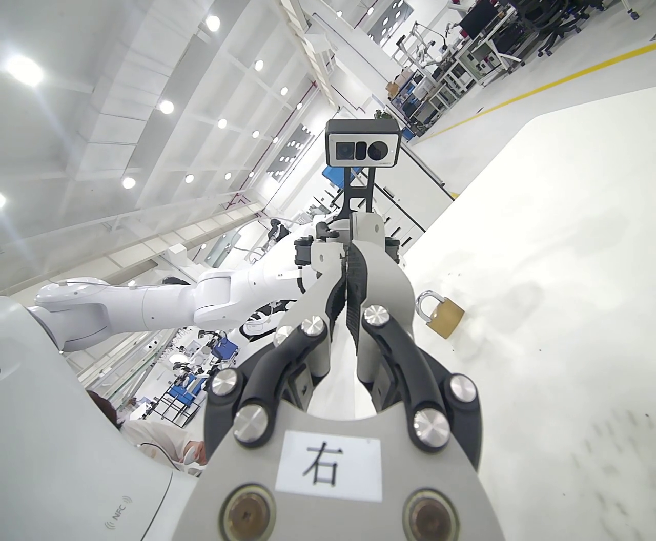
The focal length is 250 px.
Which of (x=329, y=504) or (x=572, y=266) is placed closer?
(x=329, y=504)

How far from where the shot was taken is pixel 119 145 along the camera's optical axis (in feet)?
10.162

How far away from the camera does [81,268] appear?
350.9 cm

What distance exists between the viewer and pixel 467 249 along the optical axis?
38.7 cm

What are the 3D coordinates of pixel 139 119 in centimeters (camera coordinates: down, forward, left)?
(-188.2, 310.1, 267.6)

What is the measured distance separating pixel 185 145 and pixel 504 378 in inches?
200.12

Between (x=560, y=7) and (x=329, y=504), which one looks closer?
(x=329, y=504)

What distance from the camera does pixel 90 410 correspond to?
0.303 metres

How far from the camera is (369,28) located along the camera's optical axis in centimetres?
491.9

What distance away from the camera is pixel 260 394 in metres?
0.062

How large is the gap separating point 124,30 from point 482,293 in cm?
398.7

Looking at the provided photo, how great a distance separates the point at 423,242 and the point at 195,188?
5.583 m

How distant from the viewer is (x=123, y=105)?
2795 millimetres

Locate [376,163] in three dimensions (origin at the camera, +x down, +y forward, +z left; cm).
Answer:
(-8.5, 22.1, -3.8)

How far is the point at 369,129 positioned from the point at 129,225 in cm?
536.9

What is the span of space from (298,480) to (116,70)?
4.098 m

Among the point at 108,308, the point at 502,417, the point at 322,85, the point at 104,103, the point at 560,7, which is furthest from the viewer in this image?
the point at 322,85

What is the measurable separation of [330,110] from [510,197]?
619.9 cm

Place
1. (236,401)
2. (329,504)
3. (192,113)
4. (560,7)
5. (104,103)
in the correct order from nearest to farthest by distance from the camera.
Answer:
(329,504), (236,401), (560,7), (104,103), (192,113)

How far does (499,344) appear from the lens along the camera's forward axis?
0.236 metres

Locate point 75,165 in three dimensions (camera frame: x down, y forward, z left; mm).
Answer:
(-1152, 2767, 3294)

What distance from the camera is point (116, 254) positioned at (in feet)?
13.172

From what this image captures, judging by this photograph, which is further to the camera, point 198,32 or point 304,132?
point 304,132
